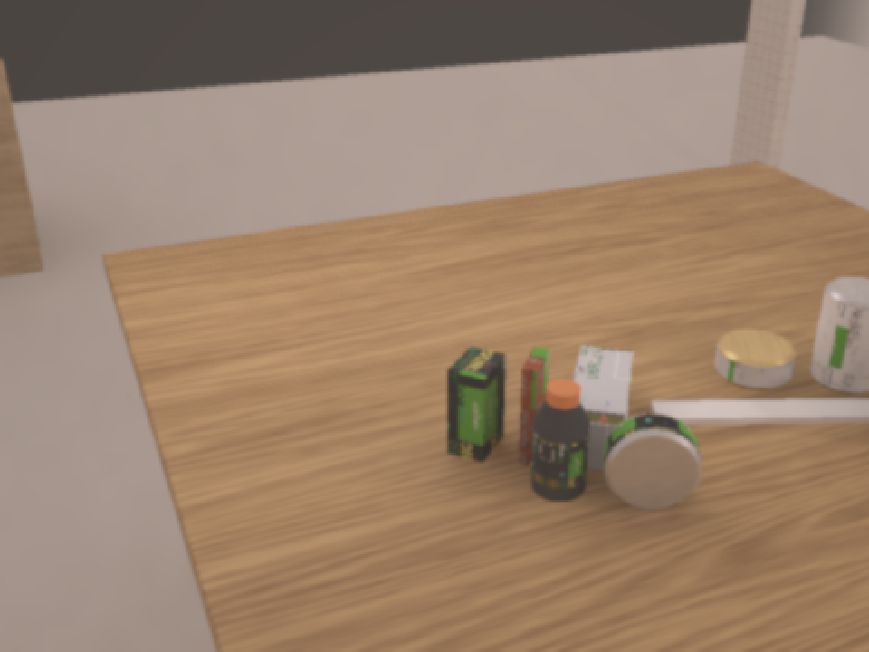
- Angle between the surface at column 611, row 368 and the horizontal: 0°
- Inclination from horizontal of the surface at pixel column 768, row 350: 0°
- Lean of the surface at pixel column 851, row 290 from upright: 89°
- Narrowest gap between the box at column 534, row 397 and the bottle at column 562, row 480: 0.01m
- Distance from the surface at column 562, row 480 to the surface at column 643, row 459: 0.08m
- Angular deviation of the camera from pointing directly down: 63°
